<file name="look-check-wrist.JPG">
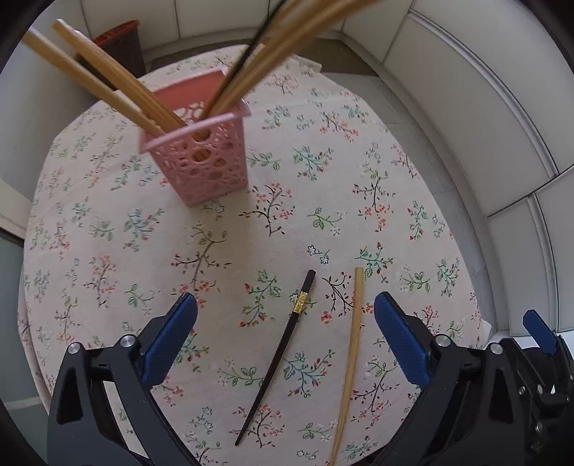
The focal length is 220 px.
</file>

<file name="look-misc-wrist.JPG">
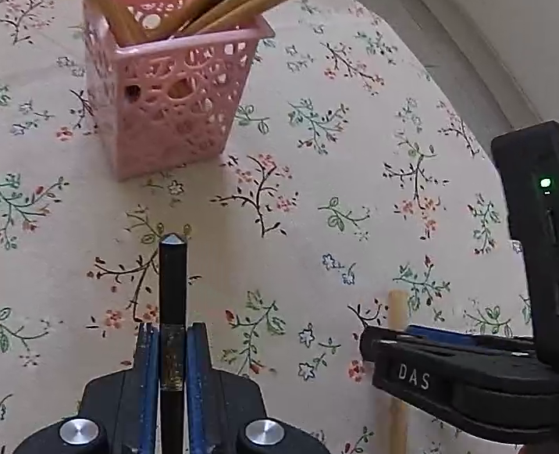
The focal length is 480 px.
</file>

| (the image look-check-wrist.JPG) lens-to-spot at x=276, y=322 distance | 18.6 cm |
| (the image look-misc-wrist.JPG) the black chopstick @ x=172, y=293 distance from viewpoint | 12.1 cm |
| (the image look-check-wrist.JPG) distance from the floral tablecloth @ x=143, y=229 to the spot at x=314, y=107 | 26.9 cm |
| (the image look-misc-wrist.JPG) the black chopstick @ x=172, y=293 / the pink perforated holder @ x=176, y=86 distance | 13.0 cm |
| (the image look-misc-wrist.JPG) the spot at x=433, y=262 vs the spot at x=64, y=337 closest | the spot at x=64, y=337 |
